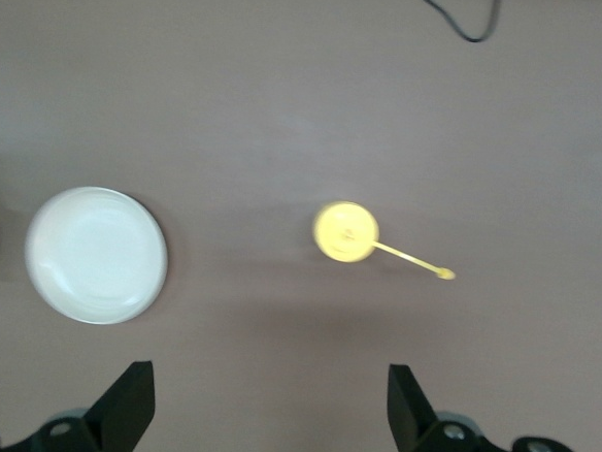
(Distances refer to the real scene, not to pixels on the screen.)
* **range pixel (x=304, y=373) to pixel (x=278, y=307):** 0.11 m
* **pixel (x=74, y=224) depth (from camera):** 0.58 m
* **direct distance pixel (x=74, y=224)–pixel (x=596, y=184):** 0.76 m
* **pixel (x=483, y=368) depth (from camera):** 0.59 m
